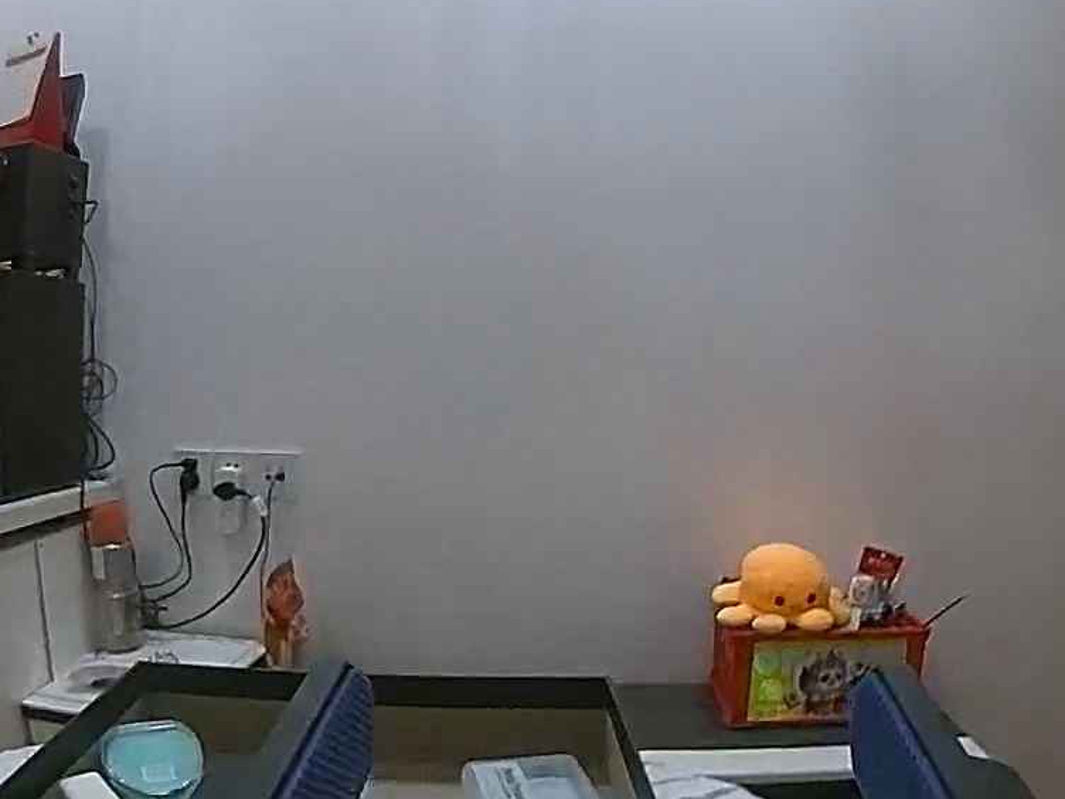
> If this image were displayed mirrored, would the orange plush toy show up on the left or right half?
left
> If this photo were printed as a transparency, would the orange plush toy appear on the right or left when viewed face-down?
left
